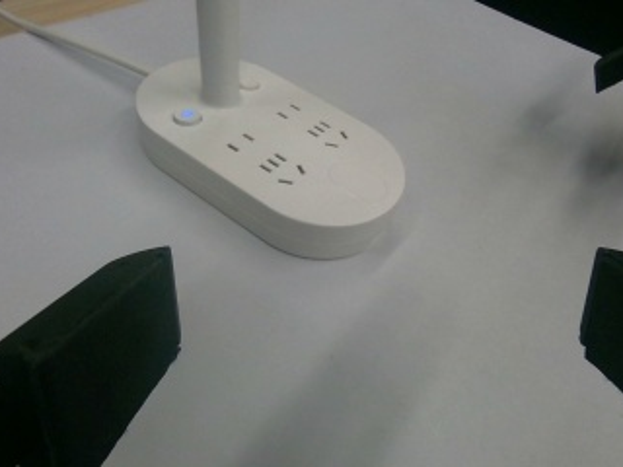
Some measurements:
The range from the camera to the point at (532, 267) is 256 mm.
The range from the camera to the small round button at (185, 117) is 248 mm.
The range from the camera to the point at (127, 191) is 251 mm.
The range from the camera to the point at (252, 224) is 235 mm.
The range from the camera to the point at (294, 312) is 216 mm.
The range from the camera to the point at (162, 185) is 257 mm.
